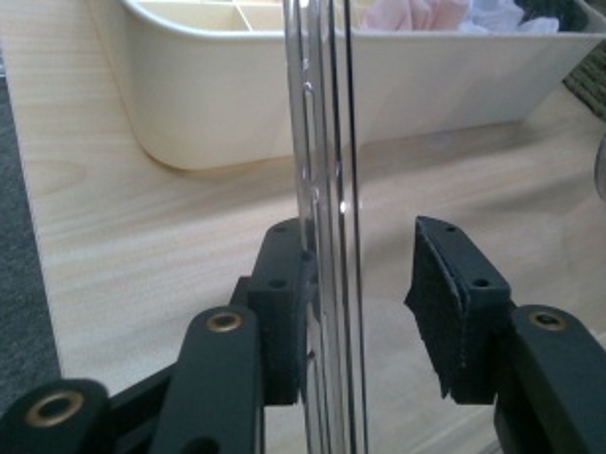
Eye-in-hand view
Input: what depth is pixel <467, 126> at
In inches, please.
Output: It's roughly 11.0 in from the lens.
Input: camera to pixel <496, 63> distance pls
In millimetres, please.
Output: It's about 225 mm away.
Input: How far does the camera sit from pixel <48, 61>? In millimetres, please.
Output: Pixel <48, 61> sits about 220 mm away.
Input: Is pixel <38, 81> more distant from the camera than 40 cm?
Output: nope
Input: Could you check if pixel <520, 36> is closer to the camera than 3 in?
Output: nope
